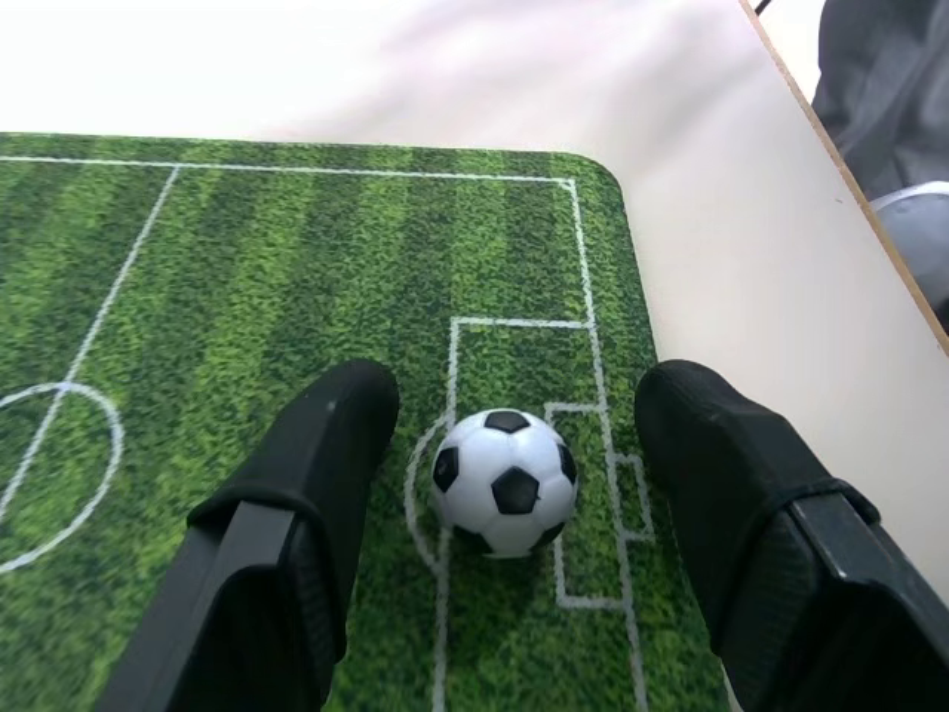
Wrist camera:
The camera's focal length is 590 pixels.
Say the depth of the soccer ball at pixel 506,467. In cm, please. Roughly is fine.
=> The z-distance from the camera to the soccer ball at pixel 506,467 is 9 cm.
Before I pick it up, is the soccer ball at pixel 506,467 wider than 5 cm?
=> no
